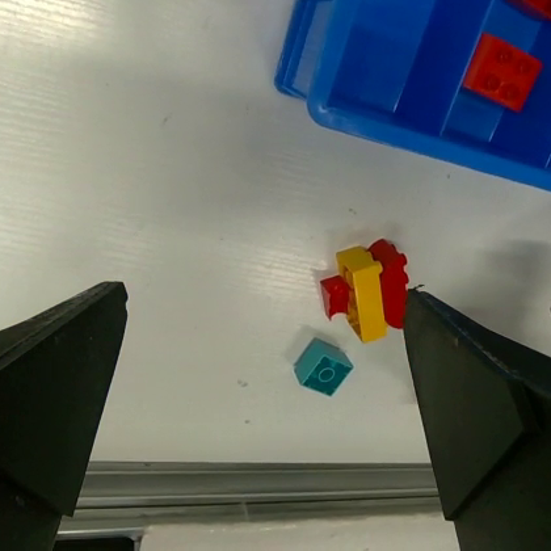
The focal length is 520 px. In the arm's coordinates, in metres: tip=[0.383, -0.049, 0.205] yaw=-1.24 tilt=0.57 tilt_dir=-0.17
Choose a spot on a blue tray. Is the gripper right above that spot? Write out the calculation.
Blue tray: pixel (400, 3)
Spot straight below the gripper: (183, 154)
Error right in the image ≈ 0.136 m
Error up in the image ≈ 0.088 m
Image right, in the arm's axes = (cos(yaw), sin(yaw)) = (cos(-1.24), sin(-1.24)) = (0.325, -0.946)
Image up, in the arm's axes = (-sin(yaw), cos(yaw)) = (0.946, 0.325)
Move = error right × image right + error up × image up = 0.136 × (0.325, -0.946) + 0.088 × (0.946, 0.325) = (0.127, -0.100) m
New position = tip + move = (0.383, -0.049) + (0.127, -0.100) = (0.510, -0.149) m
Distance to move = √(0.127² + (-0.100)²) = 0.162 m
Lined up (within 0.02 m)? 0.162 ≥ 0.02, so no
